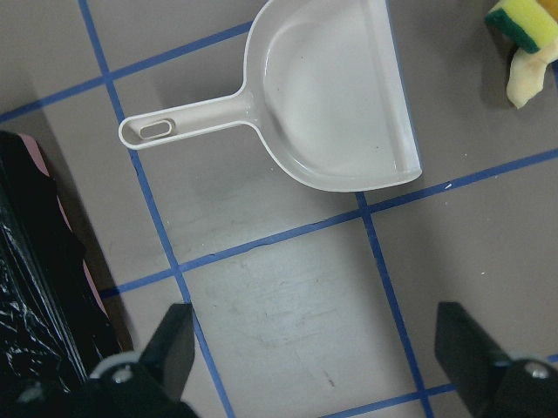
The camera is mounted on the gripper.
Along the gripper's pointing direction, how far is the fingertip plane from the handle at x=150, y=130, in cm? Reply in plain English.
Along the gripper's pointing direction, the handle at x=150, y=130 lies ahead of the fingertips by 23.8 cm.
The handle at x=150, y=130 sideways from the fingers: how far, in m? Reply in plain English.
To line the gripper up with the handle at x=150, y=130, it needs to move 0.144 m left.
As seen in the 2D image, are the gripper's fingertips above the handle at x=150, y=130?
No.
